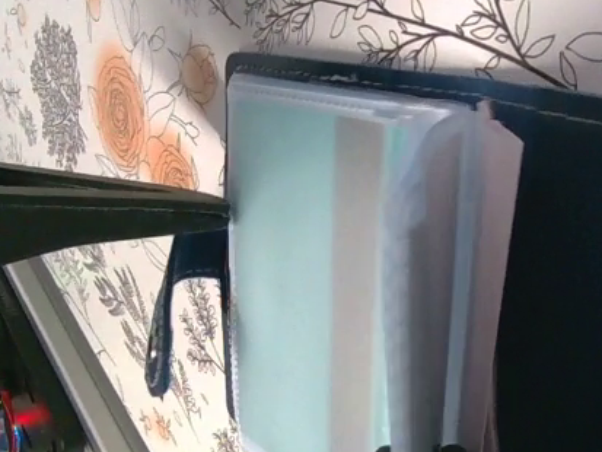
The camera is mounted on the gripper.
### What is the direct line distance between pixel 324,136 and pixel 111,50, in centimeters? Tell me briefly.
~12.9 centimeters

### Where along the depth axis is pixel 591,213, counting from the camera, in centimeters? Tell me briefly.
9.0 centimeters.

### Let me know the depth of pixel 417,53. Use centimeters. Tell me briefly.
11.6 centimeters or so.

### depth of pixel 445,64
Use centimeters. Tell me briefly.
11.1 centimeters from the camera.

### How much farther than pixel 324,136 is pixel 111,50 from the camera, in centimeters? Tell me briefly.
About 10.3 centimeters further away.

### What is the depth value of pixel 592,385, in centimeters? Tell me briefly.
Estimated at 9.4 centimeters.

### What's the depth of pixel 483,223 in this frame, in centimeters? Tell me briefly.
Roughly 9.8 centimeters.

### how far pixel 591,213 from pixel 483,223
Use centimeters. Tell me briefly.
1.7 centimeters or so.

